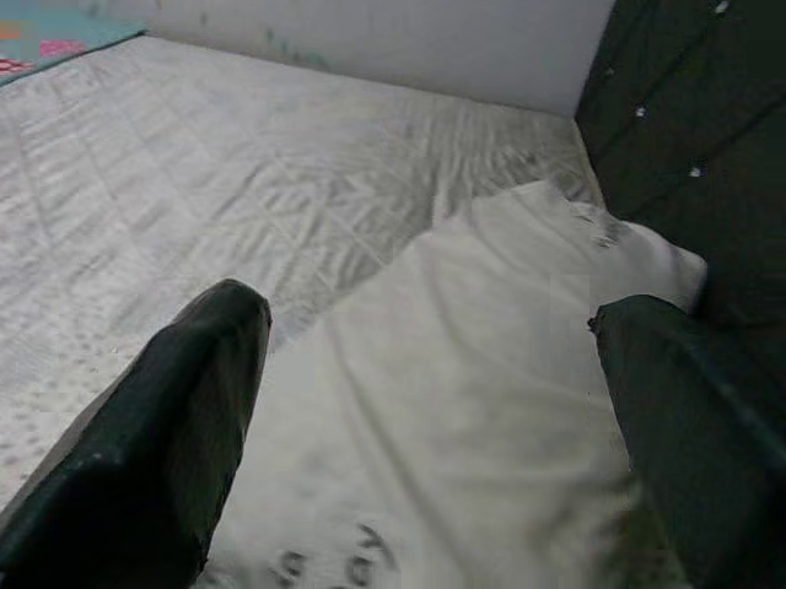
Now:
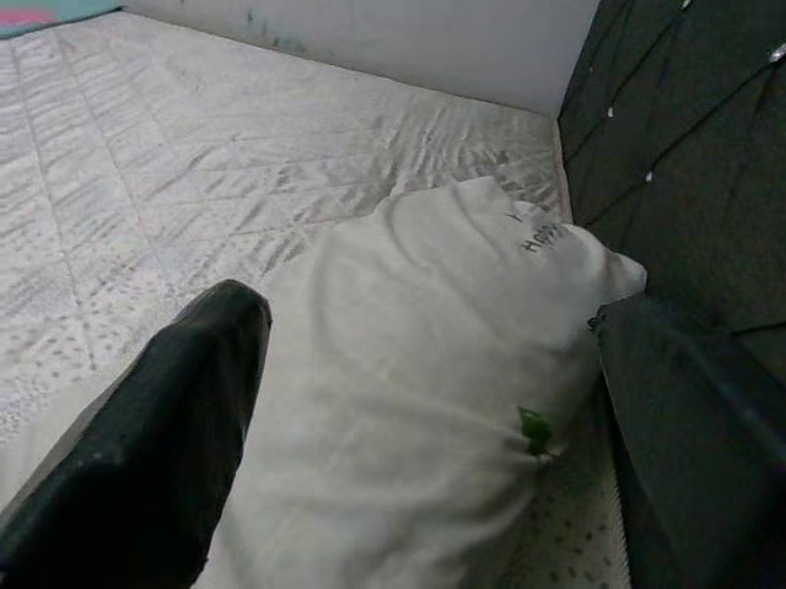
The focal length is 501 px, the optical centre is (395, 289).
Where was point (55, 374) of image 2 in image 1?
hidden
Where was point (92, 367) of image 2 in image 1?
hidden
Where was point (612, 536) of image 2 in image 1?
hidden
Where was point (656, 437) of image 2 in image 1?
on the gripper
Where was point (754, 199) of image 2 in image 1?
out of view
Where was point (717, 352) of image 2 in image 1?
on the gripper
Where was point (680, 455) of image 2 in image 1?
on the gripper
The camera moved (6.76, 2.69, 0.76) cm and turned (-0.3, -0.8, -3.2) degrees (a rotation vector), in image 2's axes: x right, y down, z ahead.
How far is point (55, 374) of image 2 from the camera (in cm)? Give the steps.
In image 1: hidden, so can't triangulate
Estimated depth: about 48.6 cm
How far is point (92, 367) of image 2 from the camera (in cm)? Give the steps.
In image 1: hidden, so can't triangulate
Estimated depth: about 49.9 cm
